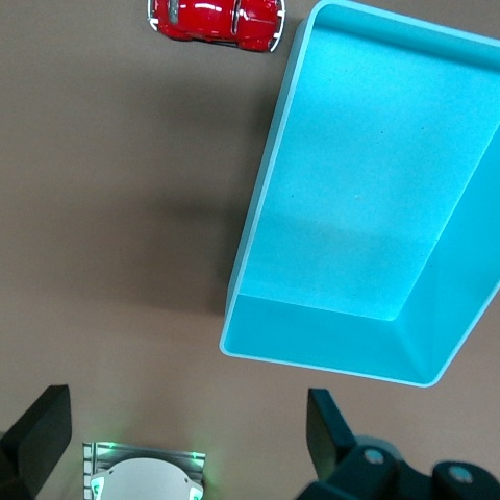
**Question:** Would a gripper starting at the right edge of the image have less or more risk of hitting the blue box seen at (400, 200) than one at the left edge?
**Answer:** More

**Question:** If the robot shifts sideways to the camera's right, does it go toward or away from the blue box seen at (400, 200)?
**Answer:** Toward

